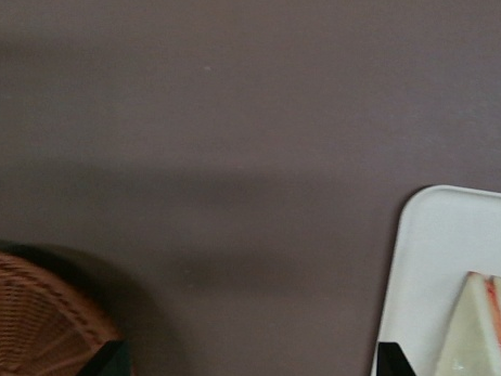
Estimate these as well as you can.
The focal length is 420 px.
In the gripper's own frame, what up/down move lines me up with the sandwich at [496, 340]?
It's 3.3 in down in the gripper's frame.
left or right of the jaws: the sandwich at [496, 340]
Right, that's it.
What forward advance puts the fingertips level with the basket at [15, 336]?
Roughly 8.8 in.
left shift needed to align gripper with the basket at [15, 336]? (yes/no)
yes
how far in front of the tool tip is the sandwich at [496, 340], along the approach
About 6.8 in.
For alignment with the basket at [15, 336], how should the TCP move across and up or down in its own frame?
Move the gripper 9.8 in left and 4.2 in down.
